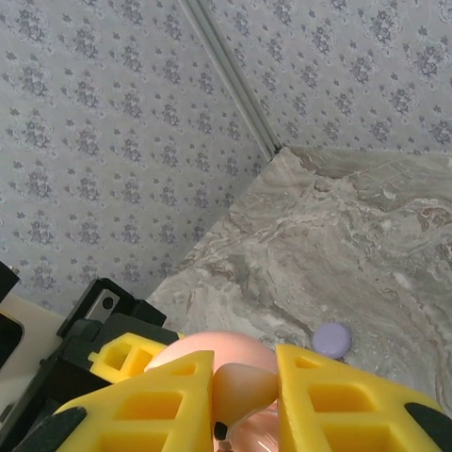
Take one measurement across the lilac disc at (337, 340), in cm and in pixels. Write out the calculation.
Real size ~ 4.9 cm
Opposite edges: (314, 333), (351, 345)
Size in pixels = sqrt((351 - 314)**2 + (345 - 333)**2) = 39 px
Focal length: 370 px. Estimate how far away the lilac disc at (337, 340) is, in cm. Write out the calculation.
Depth = focal length * real size / size in pixels = 370 * 4.9 / 39 = 46.5 cm
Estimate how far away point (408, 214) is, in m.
0.576
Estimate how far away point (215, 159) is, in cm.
87.3
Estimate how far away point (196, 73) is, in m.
0.796
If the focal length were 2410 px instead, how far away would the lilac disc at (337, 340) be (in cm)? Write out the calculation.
Depth = focal length * real size / size in pixels = 2410 * 4.9 / 39 = 302.8 cm
